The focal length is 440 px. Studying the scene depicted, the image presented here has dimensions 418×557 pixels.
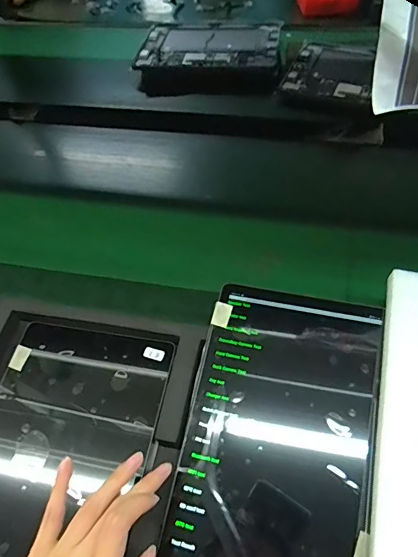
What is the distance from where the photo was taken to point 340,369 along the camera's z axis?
39.7 centimetres

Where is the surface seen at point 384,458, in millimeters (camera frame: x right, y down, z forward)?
(138, 141, 343)

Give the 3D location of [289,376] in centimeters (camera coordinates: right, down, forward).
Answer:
(7.5, 9.0, 40.5)

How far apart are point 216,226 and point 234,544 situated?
37.3 centimetres

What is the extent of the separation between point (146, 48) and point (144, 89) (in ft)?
0.28

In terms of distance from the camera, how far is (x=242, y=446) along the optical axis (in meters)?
0.38

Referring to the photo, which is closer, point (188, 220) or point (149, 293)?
point (149, 293)

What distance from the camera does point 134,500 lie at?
0.30 meters

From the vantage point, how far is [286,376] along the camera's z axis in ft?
1.33

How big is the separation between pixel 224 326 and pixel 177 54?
0.57 m

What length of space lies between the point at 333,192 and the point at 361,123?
0.11m

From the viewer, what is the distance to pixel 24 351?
0.46 meters

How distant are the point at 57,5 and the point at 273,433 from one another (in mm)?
1112

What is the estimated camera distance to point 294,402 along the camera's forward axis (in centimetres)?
39.6

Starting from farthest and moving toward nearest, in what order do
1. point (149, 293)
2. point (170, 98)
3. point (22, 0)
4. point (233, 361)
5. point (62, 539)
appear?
point (22, 0) → point (170, 98) → point (149, 293) → point (233, 361) → point (62, 539)

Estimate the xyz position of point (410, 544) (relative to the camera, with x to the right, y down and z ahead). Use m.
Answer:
(0.142, 0.188, 0.309)

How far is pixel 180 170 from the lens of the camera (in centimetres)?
67.4

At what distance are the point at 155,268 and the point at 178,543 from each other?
0.31 m

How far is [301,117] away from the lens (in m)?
0.70

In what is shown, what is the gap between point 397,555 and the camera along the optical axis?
12.02 inches

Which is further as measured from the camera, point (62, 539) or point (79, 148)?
point (79, 148)

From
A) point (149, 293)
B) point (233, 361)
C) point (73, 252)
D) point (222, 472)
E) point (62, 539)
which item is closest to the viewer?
point (62, 539)

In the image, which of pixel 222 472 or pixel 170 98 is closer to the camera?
pixel 222 472
